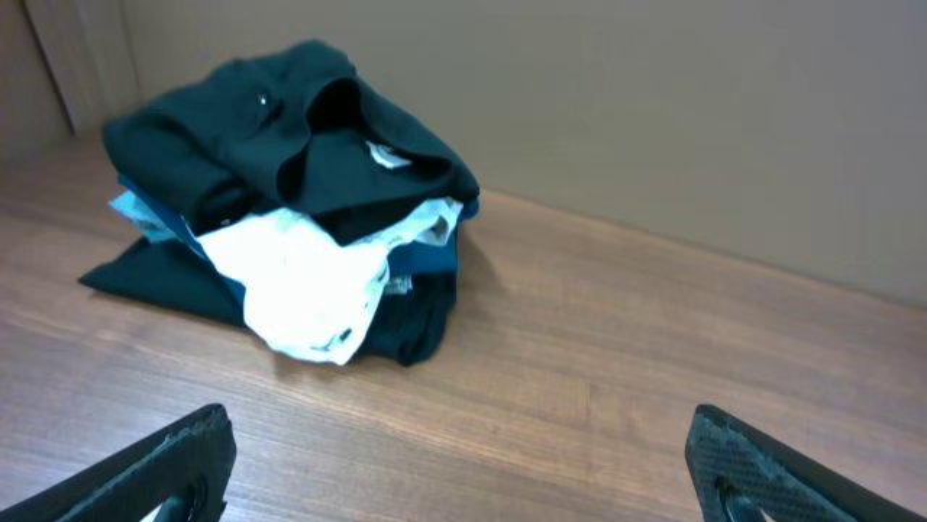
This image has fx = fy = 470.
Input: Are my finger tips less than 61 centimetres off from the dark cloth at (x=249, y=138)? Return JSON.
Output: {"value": true}
